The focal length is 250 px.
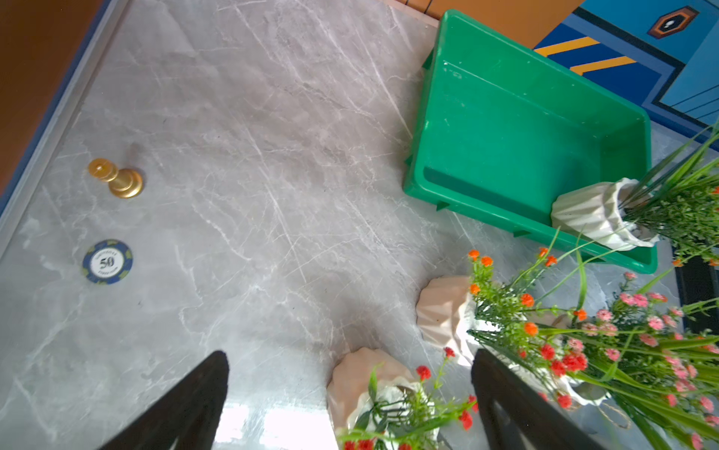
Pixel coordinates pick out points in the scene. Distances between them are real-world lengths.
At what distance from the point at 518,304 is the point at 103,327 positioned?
365 millimetres

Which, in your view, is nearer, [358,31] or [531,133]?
[358,31]

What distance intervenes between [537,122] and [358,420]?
48.2cm

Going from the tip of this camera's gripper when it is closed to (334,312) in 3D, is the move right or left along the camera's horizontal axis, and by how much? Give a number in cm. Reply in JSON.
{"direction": "left", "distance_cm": 2.1}

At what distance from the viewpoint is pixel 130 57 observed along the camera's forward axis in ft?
0.937

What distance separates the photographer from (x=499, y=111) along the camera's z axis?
15.86 inches

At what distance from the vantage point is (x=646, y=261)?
13.56 inches

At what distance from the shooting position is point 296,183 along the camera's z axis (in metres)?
0.306

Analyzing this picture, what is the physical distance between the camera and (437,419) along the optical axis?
0.177 metres

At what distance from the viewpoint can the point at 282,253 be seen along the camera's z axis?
288 millimetres

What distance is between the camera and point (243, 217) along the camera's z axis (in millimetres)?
285

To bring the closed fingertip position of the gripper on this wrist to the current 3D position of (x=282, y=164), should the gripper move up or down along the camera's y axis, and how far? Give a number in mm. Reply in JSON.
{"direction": "up", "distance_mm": 115}

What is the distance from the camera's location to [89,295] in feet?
0.786

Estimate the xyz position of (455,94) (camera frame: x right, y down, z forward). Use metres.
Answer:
(0.158, -0.183, 0.387)

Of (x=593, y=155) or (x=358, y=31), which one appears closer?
(x=358, y=31)

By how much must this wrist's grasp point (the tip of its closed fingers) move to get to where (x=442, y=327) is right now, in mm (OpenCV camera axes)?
(93, 52, 165)

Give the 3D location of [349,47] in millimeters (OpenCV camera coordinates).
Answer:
(-4, -232, 359)

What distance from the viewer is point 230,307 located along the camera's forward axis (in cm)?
26.6

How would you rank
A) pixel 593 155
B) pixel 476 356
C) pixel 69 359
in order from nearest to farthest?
pixel 476 356 → pixel 69 359 → pixel 593 155

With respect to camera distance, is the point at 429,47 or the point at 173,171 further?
the point at 429,47

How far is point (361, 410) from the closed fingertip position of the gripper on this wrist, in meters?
0.147

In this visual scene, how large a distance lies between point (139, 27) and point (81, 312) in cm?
29.7

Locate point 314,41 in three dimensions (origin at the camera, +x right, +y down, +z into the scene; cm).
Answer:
(-5.2, -23.2, 34.7)

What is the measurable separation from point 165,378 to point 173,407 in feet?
0.792

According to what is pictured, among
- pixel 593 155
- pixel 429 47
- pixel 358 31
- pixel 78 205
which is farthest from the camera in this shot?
pixel 593 155

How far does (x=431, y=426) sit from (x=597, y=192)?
0.360 metres

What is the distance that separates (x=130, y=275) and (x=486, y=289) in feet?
1.088
